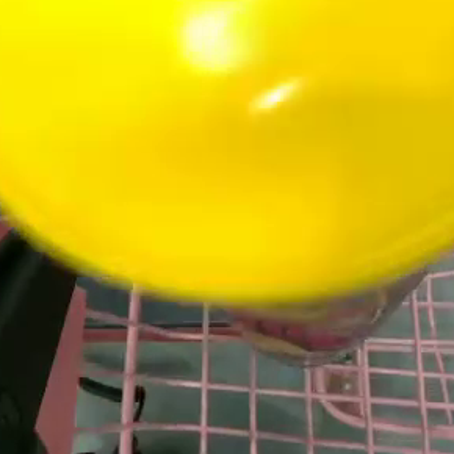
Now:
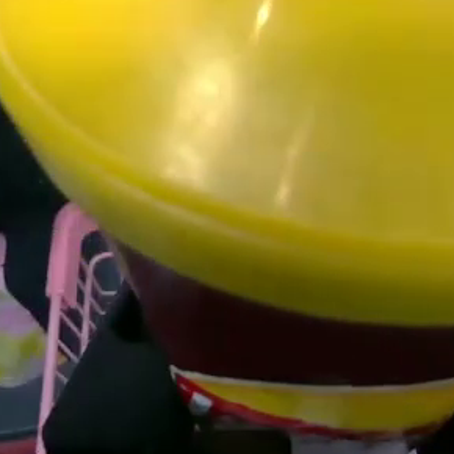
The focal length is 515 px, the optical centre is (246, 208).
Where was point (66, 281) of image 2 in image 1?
out of view
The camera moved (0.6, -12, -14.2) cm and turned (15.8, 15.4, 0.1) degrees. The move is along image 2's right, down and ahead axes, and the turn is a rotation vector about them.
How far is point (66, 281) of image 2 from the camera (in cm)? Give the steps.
Same point in image 1: out of view, so can't triangulate
Estimated depth ≈ 35.3 cm
